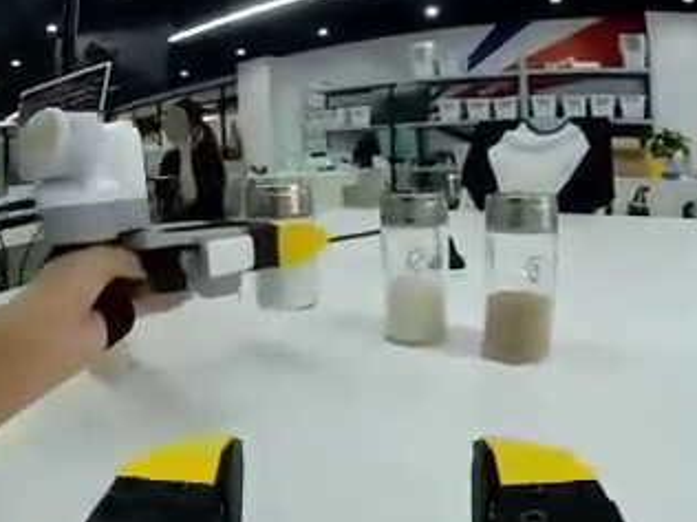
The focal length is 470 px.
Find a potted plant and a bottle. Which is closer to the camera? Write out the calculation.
Potted plant: at (667, 146), depth ≈ 252.3 cm
Bottle: at (413, 216), depth ≈ 35.1 cm
Compare the depths: 35.1 < 252.3
Answer: bottle
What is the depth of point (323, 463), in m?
0.222
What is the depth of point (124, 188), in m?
0.225
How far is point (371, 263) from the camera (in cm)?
66.7
